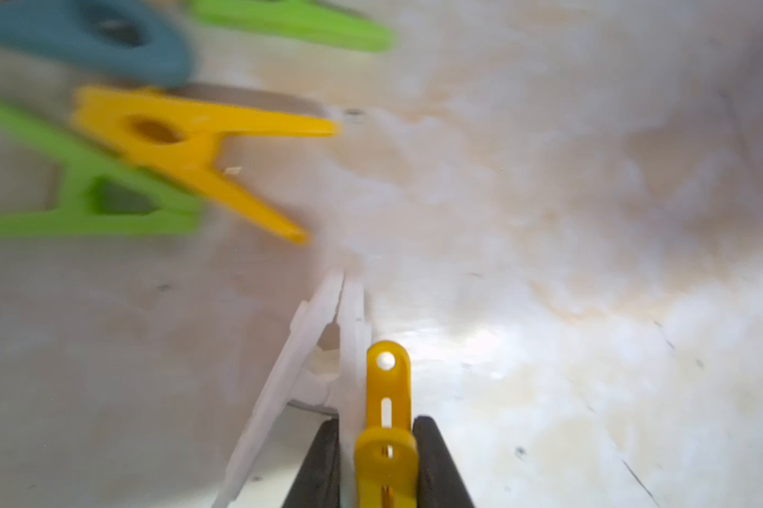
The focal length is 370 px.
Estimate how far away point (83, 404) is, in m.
0.091
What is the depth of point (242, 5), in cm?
8.3
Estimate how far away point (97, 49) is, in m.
0.075
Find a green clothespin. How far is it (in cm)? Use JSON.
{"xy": [83, 216], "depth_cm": 8.1}
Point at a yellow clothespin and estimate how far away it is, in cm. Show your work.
Position in the image: (384, 452)
Endpoints: (354, 458), (417, 458)
Apparent size = 417 - 354 = 63 px
Actual size ≈ 1.3 cm
Distance from the camera = focal length × actual size / apparent size = 370 × 1.3 / 63 = 7.6 cm
